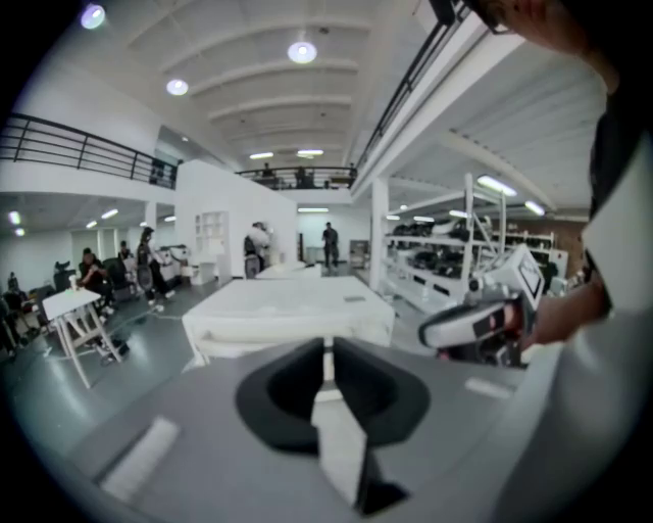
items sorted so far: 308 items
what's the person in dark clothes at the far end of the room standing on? the floor
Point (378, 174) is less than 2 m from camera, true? No
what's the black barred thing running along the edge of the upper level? a railing
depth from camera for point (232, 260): 3.78 m
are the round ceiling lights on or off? they're on
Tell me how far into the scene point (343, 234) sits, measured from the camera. 5.89 m
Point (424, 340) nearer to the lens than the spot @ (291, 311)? Yes
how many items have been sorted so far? 308 items have been sorted so far.
